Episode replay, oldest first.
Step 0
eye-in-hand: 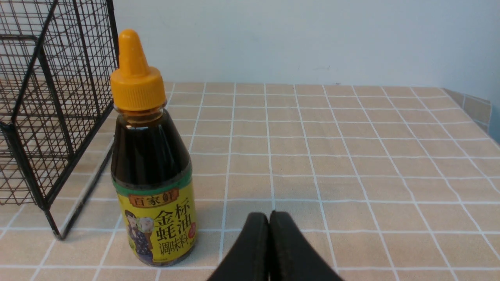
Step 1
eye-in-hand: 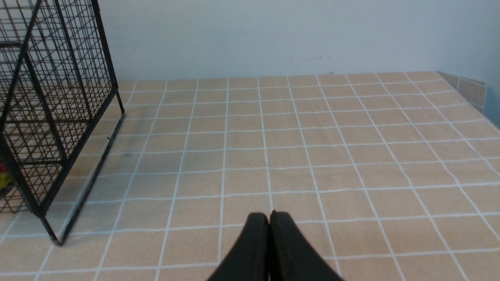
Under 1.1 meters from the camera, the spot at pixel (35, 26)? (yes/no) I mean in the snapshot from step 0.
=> Yes
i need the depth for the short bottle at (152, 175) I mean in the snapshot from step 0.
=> Its depth is about 0.237 meters.
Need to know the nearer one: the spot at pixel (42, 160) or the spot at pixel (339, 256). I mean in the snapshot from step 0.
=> Looks like the spot at pixel (339, 256).
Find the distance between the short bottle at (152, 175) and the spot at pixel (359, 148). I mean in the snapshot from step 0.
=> approx 0.286 meters
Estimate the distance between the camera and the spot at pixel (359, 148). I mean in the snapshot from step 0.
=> That's 0.444 meters.
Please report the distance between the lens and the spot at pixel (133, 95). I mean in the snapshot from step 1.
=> Depth: 0.552 meters.
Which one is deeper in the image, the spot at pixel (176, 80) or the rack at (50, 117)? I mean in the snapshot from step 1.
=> Probably the spot at pixel (176, 80).
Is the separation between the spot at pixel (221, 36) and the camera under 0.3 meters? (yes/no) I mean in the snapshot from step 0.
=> No
